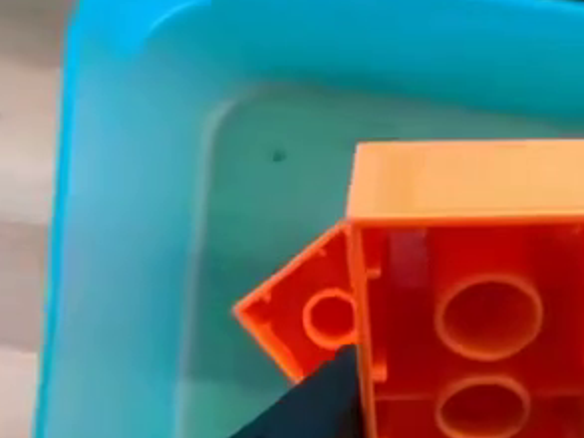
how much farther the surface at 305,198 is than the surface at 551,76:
3.4 cm
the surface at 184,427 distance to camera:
17.5 cm
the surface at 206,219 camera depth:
17.3 cm
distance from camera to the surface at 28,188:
18.2 cm
